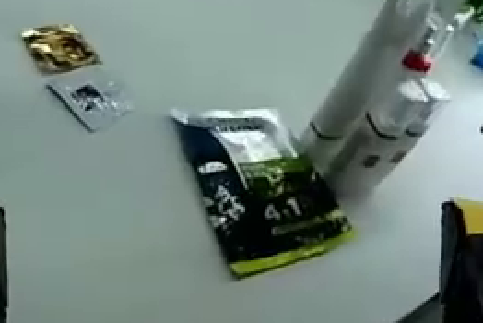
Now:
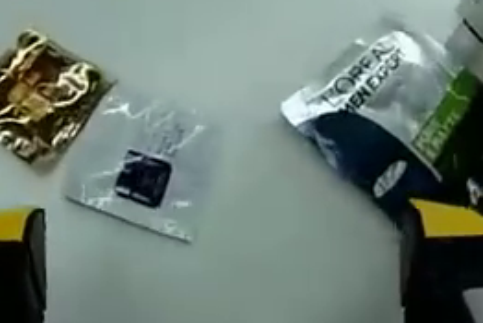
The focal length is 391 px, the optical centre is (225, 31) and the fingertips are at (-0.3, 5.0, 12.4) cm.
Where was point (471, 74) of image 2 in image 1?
[307, 157]
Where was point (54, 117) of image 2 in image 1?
[63, 62]
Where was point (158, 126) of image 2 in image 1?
[109, 86]
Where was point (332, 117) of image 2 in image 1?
[197, 128]
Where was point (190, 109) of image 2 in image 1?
[130, 92]
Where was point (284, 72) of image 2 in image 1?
[187, 101]
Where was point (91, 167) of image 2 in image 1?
[66, 82]
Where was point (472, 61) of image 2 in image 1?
[312, 149]
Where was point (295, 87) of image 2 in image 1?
[186, 108]
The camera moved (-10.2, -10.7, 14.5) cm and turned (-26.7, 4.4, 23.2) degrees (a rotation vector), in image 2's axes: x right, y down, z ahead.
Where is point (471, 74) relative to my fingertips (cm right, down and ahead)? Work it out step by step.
Same point in image 1: (307, 157)
Lens distortion: too large to triangulate
Depth by eye ~ 21.7 cm
Right of the camera ~ 16.0 cm
Down from the camera ~ 2.8 cm
Offset = (right, down, depth) - fingertips = (16.0, 2.8, 21.7) - (-0.3, 5.0, 12.4) = (16.3, -2.2, 9.3) cm
Between the fingers? no
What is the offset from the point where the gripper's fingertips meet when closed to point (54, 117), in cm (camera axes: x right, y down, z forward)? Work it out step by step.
Same point in image 1: (63, 62)
Lens distortion: significant, but it mostly cancels in the depth
Corrected for the turn = (63, 62) rotated by (26.7, -4.4, -23.2) degrees = (10, -49)
Parallax in y = -49 - 117 = -166 px
Pixels from centre = -49 - 31 = -80 px
Depth = (focal length * move down - pixels from centre * move ahead) / parallax = (391 * (-10.7) - (-80) * 14.5) / (-166) = (-4183.7 - (-1160)) / (-166) = -3023.7 / (-166) = 18.2 cm
Right of the camera ~ -8.7 cm
Down from the camera ~ 4.4 cm
Offset = (right, down, depth) - fingertips = (-8.7, 4.4, 18.2) - (-0.3, 5.0, 12.4) = (-8.4, -0.6, 5.8) cm
Between the fingers? no
